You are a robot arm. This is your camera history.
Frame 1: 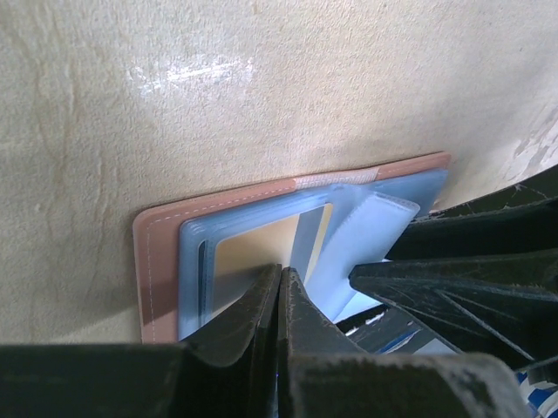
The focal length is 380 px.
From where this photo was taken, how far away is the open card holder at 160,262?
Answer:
Approx. 125mm
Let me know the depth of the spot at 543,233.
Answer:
Approx. 149mm
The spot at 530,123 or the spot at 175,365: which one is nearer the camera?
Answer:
The spot at 175,365
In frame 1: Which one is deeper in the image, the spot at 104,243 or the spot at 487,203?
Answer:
The spot at 487,203
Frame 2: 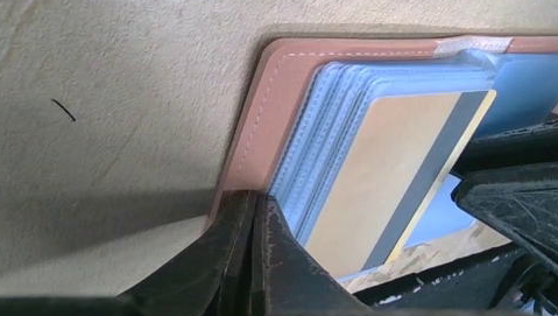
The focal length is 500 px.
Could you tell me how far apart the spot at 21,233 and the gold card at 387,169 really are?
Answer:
Approx. 106mm
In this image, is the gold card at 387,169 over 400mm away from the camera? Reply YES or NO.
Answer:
NO
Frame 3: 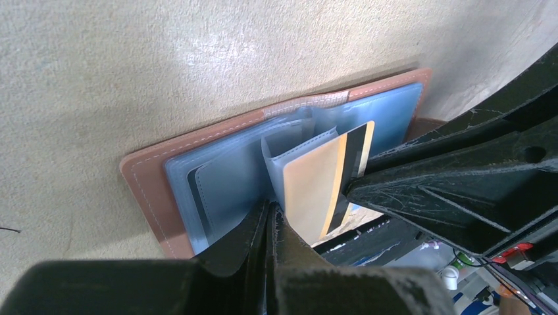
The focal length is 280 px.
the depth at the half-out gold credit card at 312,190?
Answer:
Approx. 136mm
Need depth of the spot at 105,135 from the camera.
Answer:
Approx. 93mm
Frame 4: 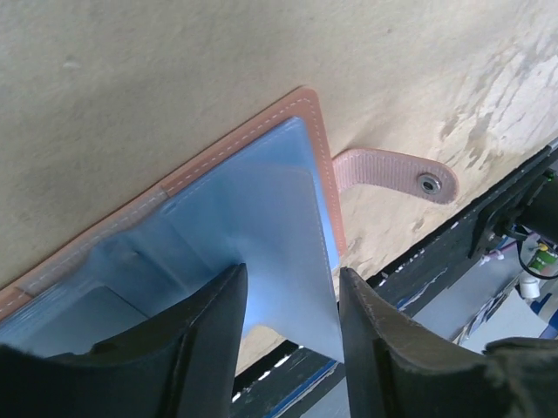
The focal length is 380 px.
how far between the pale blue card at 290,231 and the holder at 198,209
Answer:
Approx. 31mm
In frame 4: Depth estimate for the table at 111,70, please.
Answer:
Approx. 88mm
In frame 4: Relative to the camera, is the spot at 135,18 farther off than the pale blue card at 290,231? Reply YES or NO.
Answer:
NO
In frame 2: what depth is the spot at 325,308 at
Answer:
Approx. 74mm
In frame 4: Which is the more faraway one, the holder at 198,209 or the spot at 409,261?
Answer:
The spot at 409,261
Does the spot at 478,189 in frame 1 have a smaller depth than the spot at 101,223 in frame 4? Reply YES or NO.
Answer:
NO
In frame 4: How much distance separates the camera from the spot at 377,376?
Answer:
Approx. 68mm
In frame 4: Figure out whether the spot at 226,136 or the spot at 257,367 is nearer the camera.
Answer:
The spot at 226,136
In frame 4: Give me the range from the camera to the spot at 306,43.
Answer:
Approx. 116mm
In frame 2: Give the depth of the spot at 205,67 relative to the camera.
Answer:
Approx. 113mm
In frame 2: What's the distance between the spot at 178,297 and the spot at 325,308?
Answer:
Approx. 22mm
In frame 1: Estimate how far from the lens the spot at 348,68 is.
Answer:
Approx. 125mm
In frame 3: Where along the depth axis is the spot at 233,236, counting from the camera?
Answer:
Approx. 95mm
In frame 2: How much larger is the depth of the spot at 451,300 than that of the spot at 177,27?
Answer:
Approx. 254mm
